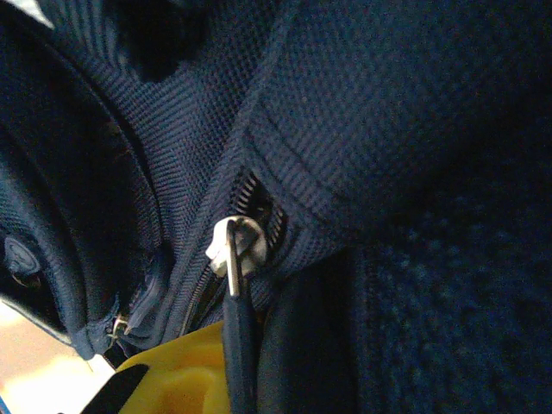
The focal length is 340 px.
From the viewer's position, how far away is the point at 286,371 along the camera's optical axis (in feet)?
0.196

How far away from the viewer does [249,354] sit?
6.5cm

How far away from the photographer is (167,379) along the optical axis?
0.196 feet

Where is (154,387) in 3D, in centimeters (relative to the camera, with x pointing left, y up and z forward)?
(2.0, -3.1, 5.7)

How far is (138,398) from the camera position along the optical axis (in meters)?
0.054

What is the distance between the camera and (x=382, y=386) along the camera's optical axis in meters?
0.057

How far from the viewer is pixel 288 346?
6.4 centimetres

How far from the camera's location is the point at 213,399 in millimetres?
59

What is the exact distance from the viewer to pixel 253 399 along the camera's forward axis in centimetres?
5.6

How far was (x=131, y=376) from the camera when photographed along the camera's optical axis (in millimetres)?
60

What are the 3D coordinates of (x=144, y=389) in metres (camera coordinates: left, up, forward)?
(0.022, -0.031, 0.057)
